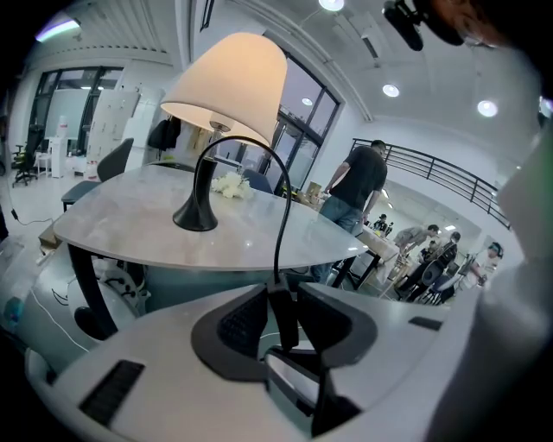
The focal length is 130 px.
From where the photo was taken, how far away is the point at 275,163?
383.6 cm

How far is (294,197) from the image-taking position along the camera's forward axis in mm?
4244

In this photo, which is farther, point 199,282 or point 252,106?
point 199,282

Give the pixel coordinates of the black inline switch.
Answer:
(284, 324)

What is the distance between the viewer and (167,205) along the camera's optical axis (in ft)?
0.839

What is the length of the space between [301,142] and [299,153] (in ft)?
1.141

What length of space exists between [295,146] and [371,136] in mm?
3191

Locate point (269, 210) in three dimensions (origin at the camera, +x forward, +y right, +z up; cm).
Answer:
(55.8, -4.0, 3.9)

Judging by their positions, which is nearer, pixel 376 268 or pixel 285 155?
pixel 376 268

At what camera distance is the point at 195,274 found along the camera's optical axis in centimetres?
86.2

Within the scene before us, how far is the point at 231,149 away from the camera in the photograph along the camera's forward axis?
305.0 cm

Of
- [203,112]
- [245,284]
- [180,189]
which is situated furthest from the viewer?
[245,284]

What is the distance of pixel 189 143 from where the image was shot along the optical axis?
2289 mm

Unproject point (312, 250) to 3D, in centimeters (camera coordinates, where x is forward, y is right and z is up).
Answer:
(36.2, 9.7, -9.1)

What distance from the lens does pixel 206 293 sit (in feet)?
2.519

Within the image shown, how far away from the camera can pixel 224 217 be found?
32.8cm

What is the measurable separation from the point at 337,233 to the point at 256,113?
0.682 meters

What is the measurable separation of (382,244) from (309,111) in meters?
4.443
